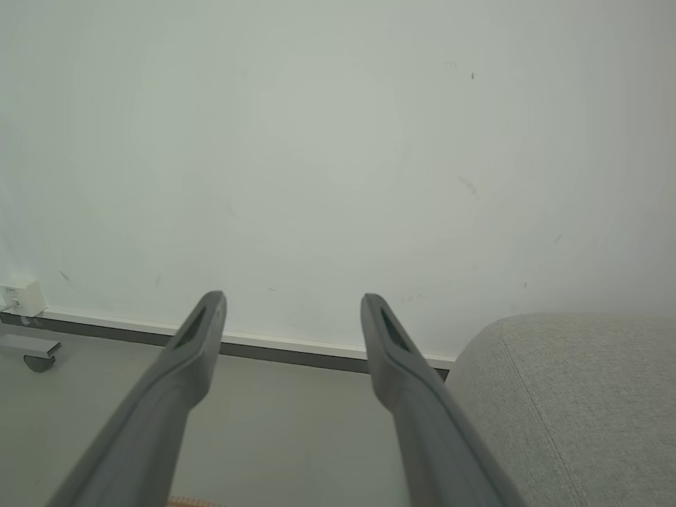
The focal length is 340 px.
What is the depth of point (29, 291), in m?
0.864
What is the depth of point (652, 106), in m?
0.455
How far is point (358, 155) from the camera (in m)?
0.580
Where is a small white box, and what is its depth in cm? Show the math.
Location: (21, 293)
Opposite edges: (5, 303), (42, 295)
Size in pixels = √((42 - 5)² + (303 - 295)²) = 38 px
Real size ≈ 9.2 cm
Depth = focal length × real size / size in pixels = 340 × 9.2 / 38 = 82.3 cm
